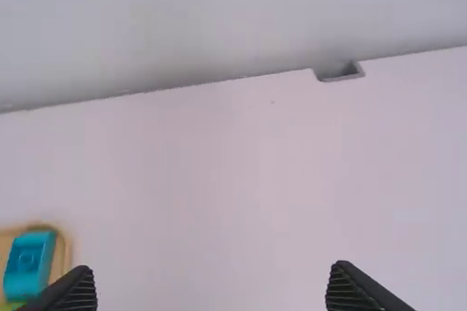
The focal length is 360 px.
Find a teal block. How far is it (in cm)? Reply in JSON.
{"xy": [29, 264], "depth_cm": 31.3}
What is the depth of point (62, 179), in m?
0.40
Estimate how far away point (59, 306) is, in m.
0.07
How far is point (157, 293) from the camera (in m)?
0.32
